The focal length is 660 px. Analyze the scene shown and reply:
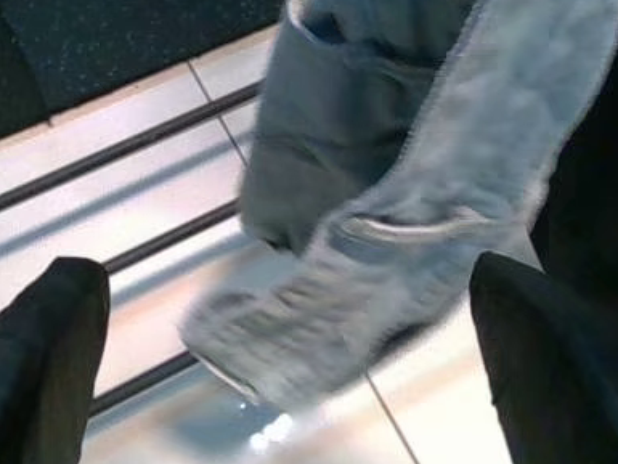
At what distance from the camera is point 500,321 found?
0.328ft

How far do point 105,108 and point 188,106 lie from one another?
10.0 centimetres

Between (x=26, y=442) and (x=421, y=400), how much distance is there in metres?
0.715

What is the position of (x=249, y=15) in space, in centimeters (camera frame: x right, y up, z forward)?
(-7.6, 27.6, 80.5)

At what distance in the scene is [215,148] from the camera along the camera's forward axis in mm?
765

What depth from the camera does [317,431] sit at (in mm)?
717

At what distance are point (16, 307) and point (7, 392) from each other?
17 mm

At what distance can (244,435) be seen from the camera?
0.704m

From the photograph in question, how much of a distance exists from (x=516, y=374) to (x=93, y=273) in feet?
0.207

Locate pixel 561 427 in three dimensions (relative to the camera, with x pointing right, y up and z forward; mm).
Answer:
(30, -23, 82)

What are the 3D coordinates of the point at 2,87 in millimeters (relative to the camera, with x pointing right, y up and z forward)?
(-363, 171, 726)

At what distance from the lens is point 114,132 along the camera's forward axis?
2.434ft

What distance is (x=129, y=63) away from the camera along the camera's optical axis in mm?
761

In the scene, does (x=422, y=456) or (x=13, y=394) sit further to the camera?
(x=422, y=456)

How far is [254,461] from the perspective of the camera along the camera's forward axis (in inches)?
27.49

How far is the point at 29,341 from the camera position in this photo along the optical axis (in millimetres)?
74

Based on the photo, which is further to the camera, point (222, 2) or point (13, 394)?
point (222, 2)

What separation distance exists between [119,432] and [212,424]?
10.0 centimetres

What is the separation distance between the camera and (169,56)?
774 millimetres

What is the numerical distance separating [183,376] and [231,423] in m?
0.072
